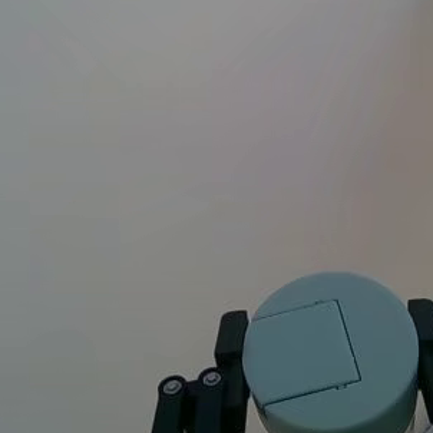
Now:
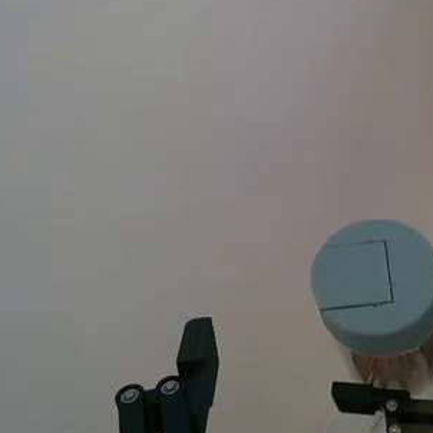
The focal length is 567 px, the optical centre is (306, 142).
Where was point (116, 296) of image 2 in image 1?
[156, 327]
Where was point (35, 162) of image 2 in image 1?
[80, 201]
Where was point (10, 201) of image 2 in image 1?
[58, 238]
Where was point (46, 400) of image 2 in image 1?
[91, 428]
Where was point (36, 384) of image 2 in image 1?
[82, 413]
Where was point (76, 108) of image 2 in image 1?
[117, 148]
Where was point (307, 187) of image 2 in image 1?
[335, 218]
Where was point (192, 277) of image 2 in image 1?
[227, 308]
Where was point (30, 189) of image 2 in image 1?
[76, 227]
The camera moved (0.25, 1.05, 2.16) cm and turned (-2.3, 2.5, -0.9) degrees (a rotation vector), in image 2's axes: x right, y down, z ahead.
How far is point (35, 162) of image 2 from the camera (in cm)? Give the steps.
In image 1: (80, 201)
Lens distortion: small
Without the rotation = (80, 201) rotated by (2.3, -2.5, 0.9) degrees = (51, 175)
Parallax in x = 51 - 35 = 16 px
Pixels from centre = 51 - 306 = -255 px
Depth = (focal length · move right - pixels from centre · move ahead) / parallax = (567 · 0.25 - (-255) · 2.16) / 16 = (141.75 - (-550.8)) / 16 = 692.55 / 16 = 43.3 cm
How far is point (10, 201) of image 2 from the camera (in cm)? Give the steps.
In image 1: (58, 238)
Lens distortion: small
Without the rotation = (58, 238) rotated by (2.3, -2.5, 0.9) degrees = (28, 212)
Parallax in x = 28 - 10 = 18 px
Pixels from centre = 28 - 306 = -278 px
Depth = (focal length · move right - pixels from centre · move ahead) / parallax = (567 · 0.25 - (-278) · 2.16) / 18 = (141.75 - (-600.48)) / 18 = 742.23 / 18 = 41.2 cm
